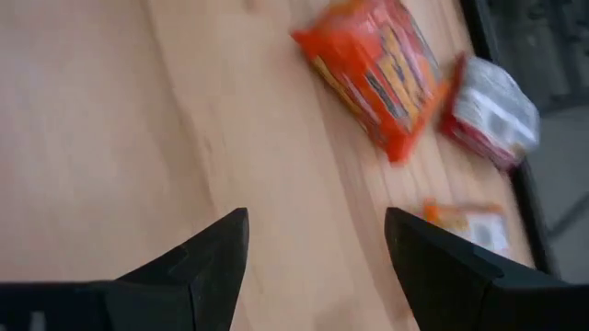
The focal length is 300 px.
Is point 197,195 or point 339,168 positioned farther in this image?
point 339,168

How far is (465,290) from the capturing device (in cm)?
6.4

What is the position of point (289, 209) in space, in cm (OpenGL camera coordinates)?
(-0.2, -3.2, -22.7)

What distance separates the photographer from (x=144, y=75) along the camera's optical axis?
0.188 metres

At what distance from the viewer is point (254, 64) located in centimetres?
22.8

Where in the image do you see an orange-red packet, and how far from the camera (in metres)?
(377,69), 0.234 metres

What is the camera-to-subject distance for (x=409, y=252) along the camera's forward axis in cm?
8.7

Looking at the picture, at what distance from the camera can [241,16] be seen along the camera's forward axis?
0.227 m

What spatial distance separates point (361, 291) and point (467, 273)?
20.6cm

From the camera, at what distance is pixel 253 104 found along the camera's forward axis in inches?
8.79

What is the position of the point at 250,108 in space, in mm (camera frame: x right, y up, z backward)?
(-31, 43, -221)

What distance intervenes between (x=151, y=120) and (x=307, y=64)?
13.4 cm

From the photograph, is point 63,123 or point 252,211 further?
point 252,211

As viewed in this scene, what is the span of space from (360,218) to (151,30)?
0.213m

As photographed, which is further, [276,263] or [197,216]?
[276,263]

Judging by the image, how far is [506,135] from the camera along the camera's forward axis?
0.333 metres

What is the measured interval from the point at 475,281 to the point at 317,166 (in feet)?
0.609

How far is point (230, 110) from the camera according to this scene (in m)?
0.214
